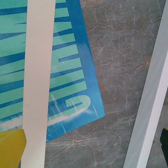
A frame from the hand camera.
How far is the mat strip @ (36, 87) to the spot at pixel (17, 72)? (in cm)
About 2.3 centimeters, straight-line.
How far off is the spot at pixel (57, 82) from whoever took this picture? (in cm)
Looks like 15.2 centimeters.
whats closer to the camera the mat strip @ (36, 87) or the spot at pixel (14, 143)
That's the spot at pixel (14, 143).
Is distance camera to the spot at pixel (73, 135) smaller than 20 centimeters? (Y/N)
Y
